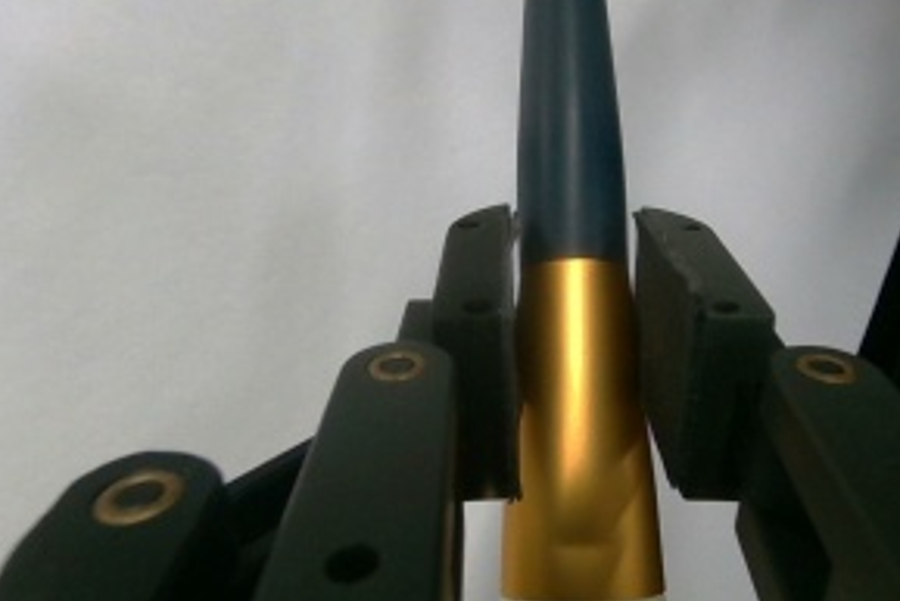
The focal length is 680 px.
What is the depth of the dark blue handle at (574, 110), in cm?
10.1
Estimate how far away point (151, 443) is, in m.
0.16
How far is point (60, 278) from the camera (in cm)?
16.9
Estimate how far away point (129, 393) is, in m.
0.17
